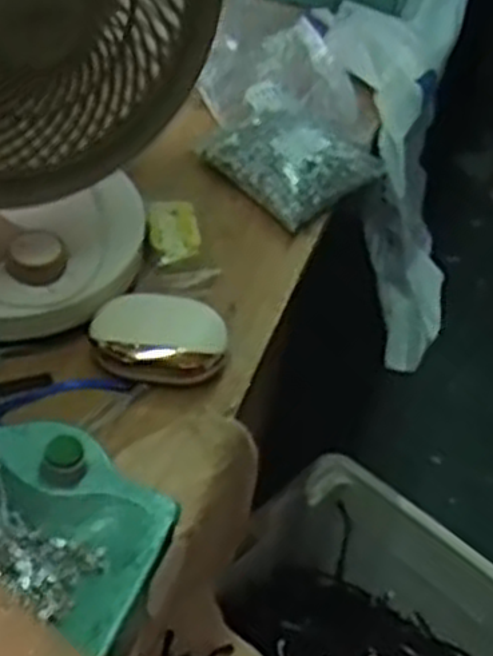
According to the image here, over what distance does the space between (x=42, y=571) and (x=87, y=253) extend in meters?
0.242

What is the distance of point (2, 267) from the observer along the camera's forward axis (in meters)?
0.637

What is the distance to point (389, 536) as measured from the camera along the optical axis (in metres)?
1.186

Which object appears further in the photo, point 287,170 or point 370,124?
point 370,124

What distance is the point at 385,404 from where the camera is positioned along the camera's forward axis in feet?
5.138

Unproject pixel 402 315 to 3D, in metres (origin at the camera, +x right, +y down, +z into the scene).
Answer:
(0.157, -0.012, 1.017)

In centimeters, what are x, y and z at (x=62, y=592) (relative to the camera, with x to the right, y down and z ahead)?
(-8.7, 12.5, 47.8)

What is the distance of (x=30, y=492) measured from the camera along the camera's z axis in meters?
0.508

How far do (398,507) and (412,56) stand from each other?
50.7cm

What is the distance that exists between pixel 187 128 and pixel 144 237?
169 mm

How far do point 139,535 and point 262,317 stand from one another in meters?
0.234

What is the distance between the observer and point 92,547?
0.494 meters

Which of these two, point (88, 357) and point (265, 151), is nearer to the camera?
point (88, 357)

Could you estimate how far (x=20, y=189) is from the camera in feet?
1.823

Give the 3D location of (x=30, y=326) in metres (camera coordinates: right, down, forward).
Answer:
(-0.138, -0.001, 0.636)

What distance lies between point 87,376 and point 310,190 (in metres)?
0.232

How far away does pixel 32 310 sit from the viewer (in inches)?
24.94

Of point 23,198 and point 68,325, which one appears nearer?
point 23,198

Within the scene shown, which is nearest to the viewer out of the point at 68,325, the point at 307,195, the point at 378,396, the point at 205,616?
the point at 68,325

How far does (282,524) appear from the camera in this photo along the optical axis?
1074 mm

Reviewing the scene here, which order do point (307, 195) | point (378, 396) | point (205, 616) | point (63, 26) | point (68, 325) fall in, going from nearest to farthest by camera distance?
point (63, 26) → point (68, 325) → point (307, 195) → point (205, 616) → point (378, 396)

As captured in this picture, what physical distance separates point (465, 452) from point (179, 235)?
98.2 cm

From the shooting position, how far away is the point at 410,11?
1.011m
